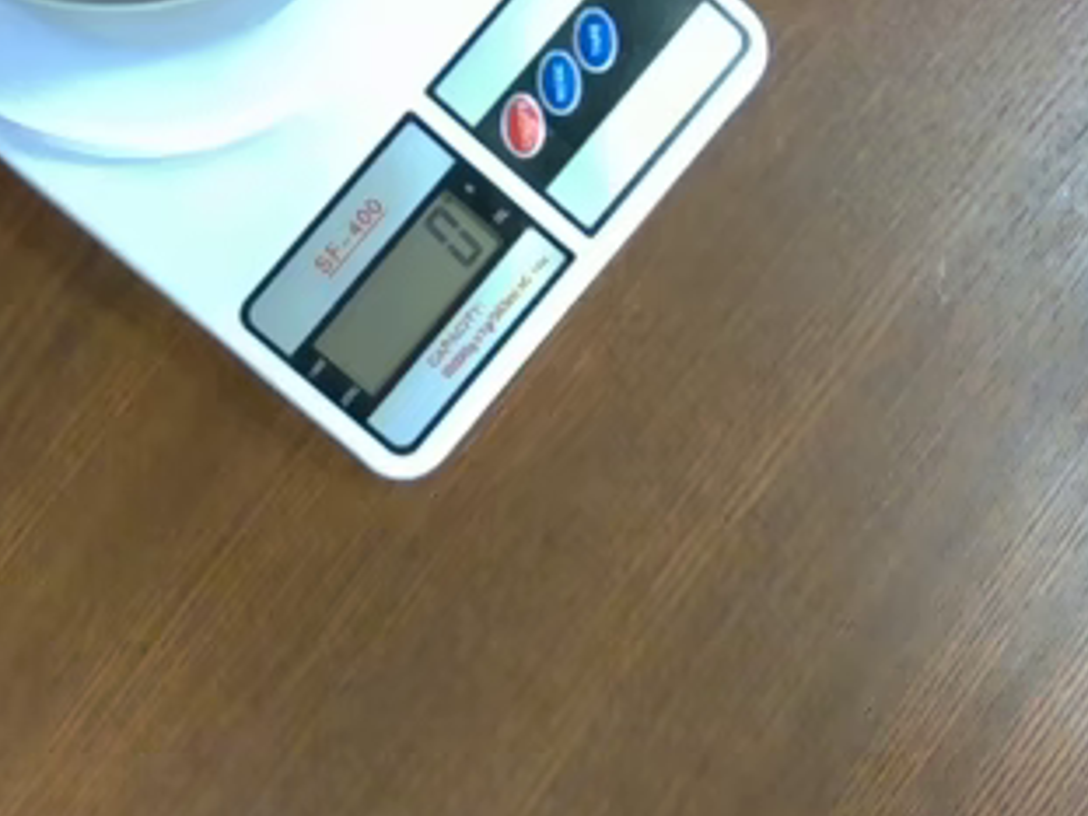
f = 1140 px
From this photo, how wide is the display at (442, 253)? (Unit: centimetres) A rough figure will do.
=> About 2 centimetres
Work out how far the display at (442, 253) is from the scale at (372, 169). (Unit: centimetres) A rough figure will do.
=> About 3 centimetres
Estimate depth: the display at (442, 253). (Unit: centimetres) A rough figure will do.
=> About 29 centimetres
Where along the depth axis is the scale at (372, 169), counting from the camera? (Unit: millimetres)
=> About 282 millimetres
